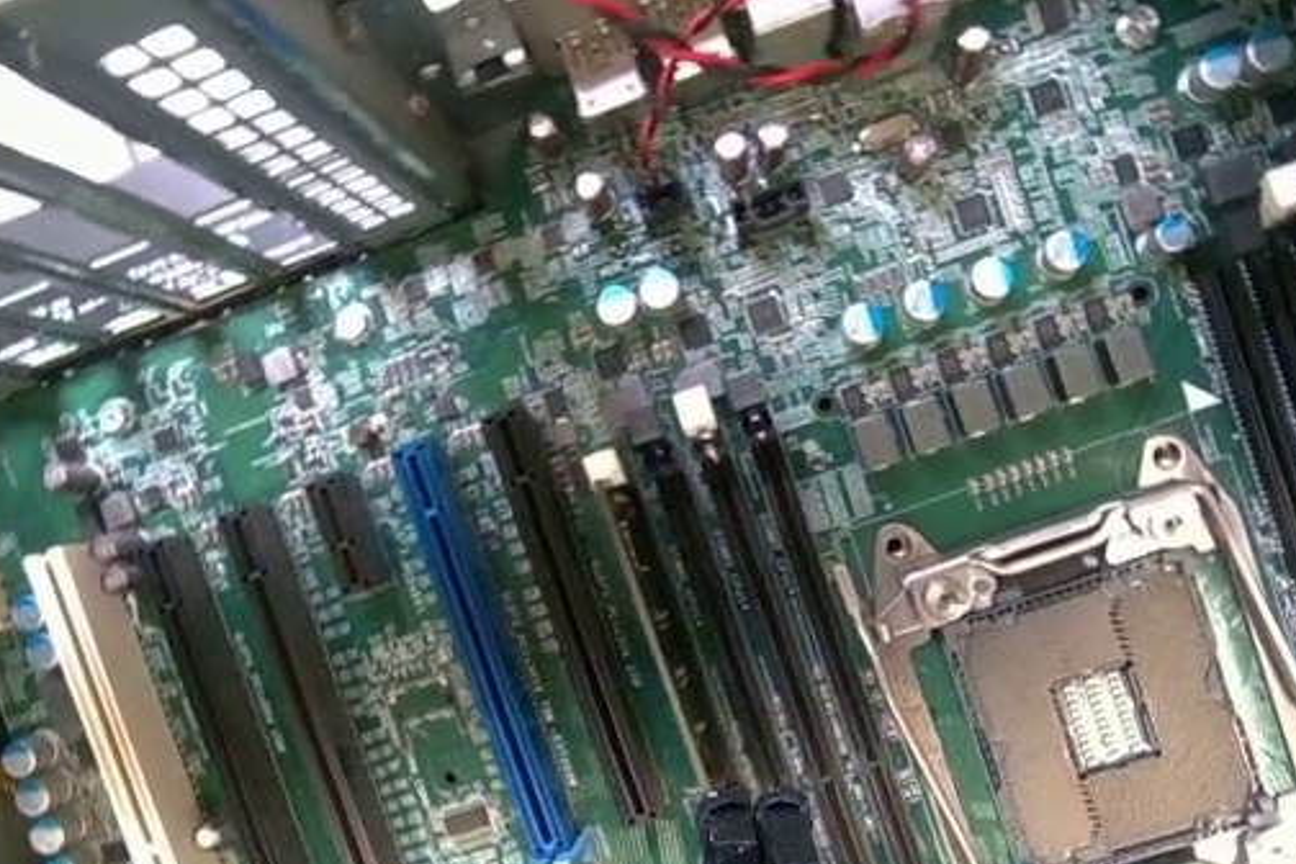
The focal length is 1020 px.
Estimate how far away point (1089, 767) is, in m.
0.207
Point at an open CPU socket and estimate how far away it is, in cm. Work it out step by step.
Position in the image: (1112, 713)
Edge pixels: (930, 782), (1291, 653)
Size in pixels = √((1291 − 930)² + (782 − 653)²) = 383 px
Physical size ≈ 7.7 cm
Distance = focal length × physical size ÷ size in pixels = 1020 × 7.7 ÷ 383 = 20.5 cm
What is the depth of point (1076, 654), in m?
0.205
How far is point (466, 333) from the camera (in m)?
0.216
